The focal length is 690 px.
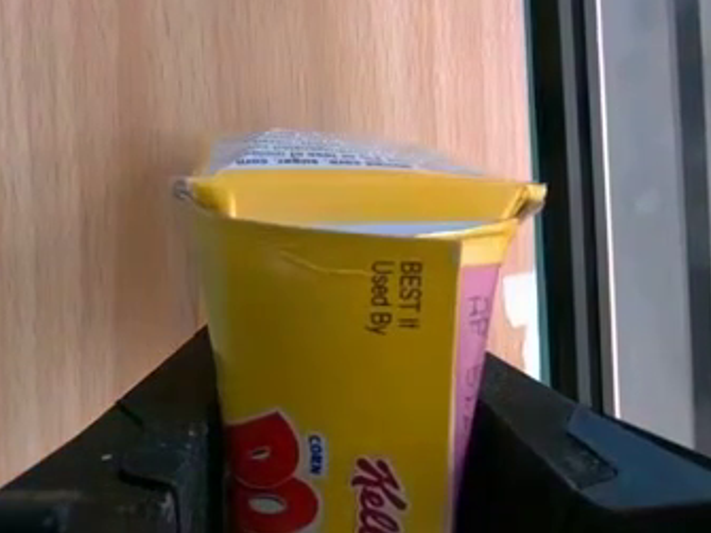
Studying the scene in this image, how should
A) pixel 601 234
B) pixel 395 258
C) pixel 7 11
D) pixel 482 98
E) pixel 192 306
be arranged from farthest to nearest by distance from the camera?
1. pixel 601 234
2. pixel 482 98
3. pixel 192 306
4. pixel 7 11
5. pixel 395 258

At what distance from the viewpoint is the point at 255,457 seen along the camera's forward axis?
0.07 m

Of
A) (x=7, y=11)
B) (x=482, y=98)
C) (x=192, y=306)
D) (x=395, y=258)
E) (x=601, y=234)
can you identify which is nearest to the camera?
(x=395, y=258)

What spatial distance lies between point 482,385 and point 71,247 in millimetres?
128

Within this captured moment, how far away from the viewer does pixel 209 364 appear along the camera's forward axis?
0.09 m

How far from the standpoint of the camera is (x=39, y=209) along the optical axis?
0.555 feet

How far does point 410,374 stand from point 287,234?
0.71 inches

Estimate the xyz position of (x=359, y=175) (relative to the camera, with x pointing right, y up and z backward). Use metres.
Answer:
(0.000, 0.009, -0.070)

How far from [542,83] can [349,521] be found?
9.27 inches

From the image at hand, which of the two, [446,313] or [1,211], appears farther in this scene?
[1,211]

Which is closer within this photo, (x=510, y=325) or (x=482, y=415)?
(x=482, y=415)

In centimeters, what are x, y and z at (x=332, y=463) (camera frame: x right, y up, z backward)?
(-0.3, -1.9, -6.9)

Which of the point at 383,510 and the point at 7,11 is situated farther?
the point at 7,11

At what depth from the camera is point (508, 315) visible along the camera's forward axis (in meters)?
0.24

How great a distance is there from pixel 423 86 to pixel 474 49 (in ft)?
0.07

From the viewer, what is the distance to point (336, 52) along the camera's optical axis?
0.20 metres

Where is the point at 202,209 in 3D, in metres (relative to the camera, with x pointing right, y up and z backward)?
(-0.015, 0.006, -0.066)

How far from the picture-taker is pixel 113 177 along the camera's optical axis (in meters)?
0.18

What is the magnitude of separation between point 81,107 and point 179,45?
0.03 metres

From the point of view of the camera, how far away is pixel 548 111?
0.28 m

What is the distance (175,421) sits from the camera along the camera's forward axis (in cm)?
7.0

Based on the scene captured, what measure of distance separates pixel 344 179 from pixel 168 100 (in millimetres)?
127

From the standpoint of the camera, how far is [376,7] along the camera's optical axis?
20.4 cm
